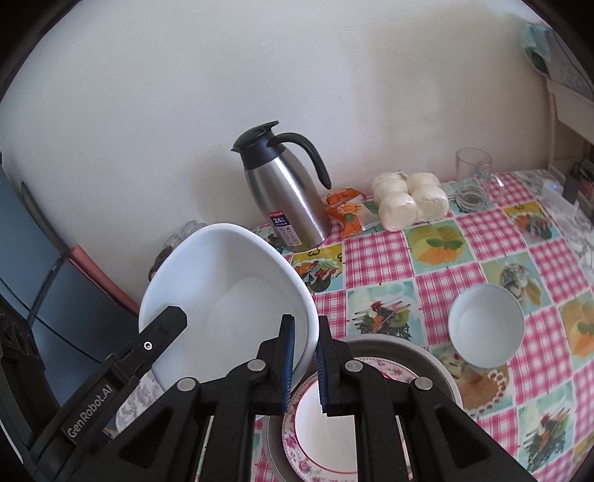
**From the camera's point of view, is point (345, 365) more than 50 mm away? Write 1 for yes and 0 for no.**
1

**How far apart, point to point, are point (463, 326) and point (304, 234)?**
34.6 cm

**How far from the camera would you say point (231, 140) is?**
49.5 cm

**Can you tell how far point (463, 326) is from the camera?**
23.6 cm

